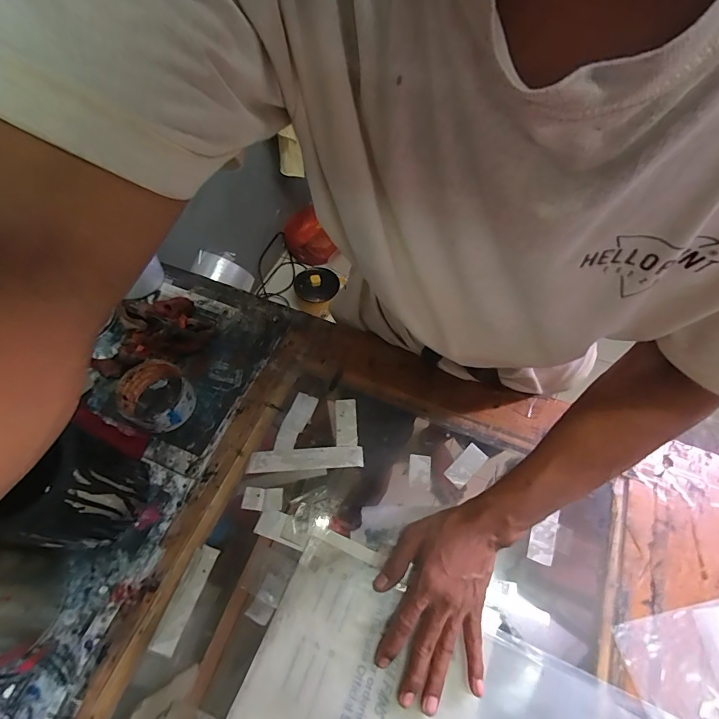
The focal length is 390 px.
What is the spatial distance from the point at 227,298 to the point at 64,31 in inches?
18.48

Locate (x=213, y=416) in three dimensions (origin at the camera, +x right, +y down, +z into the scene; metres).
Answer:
(-0.187, 0.073, 0.508)

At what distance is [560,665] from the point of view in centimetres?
39.0

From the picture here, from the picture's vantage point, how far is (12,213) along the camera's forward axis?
13.2 centimetres

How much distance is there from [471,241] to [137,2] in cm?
20.0

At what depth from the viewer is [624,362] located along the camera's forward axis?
0.375 m

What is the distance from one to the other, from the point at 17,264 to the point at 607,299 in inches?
12.04

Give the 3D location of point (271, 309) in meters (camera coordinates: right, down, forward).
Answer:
(-0.132, -0.076, 0.594)

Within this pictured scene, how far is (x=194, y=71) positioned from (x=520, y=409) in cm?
49.2

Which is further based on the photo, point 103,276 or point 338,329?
point 338,329

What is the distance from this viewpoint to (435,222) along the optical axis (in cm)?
25.9

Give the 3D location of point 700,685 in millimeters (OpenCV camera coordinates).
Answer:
(330, 316, 383)

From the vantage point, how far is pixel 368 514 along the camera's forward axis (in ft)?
3.270

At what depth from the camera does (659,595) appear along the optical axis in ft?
1.368

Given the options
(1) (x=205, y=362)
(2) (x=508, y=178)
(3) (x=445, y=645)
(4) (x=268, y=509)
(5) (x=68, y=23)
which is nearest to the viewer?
(5) (x=68, y=23)

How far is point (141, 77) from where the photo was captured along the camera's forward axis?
14.9 cm

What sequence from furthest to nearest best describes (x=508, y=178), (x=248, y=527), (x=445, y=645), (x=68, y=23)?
(x=248, y=527), (x=445, y=645), (x=508, y=178), (x=68, y=23)

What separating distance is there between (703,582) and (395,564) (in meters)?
0.330

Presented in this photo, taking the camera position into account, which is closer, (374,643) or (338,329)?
(374,643)

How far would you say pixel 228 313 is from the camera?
0.589m

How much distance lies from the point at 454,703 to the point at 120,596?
347 millimetres

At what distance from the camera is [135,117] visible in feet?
0.490

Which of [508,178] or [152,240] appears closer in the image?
[152,240]
